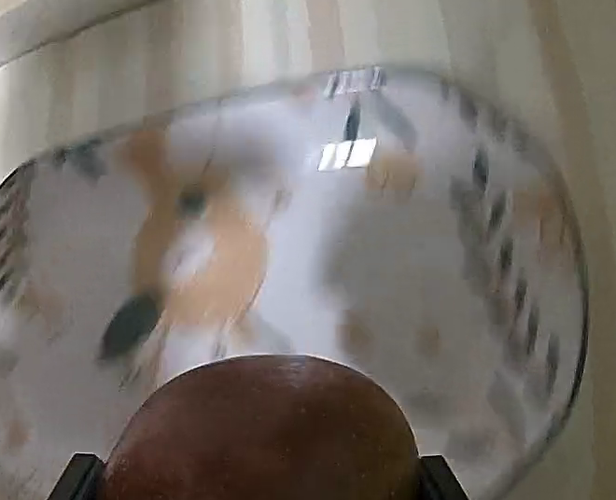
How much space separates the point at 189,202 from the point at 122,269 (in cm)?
4.0

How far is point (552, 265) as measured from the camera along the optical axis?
16.9 cm

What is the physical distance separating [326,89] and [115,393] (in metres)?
0.146

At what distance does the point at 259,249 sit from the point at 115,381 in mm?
82

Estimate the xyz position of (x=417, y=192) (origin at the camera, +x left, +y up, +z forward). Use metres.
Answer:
(-0.038, 0.020, 0.197)

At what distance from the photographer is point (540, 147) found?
19.4 centimetres

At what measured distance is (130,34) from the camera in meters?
0.267

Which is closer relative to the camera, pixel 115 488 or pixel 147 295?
pixel 115 488

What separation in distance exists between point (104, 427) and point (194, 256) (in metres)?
0.081

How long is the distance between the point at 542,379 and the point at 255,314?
0.104 meters

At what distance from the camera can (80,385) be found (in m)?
0.229

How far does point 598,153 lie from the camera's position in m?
0.188

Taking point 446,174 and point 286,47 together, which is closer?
point 446,174

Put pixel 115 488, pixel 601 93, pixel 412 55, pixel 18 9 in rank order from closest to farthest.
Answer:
pixel 115 488 → pixel 601 93 → pixel 412 55 → pixel 18 9

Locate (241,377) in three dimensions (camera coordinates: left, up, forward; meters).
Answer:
(0.010, -0.020, 0.087)

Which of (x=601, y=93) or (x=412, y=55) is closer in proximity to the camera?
(x=601, y=93)

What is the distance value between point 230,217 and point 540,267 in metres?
0.115

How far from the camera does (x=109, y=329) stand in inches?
9.05

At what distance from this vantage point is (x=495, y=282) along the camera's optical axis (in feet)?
0.601

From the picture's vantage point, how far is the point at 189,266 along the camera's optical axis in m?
0.222

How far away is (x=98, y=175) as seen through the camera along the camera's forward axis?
23.2 cm

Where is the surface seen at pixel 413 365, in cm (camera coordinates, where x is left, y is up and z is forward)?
(-3.6, -3.8, 18.8)

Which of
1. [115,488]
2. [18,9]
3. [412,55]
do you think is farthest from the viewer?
[18,9]
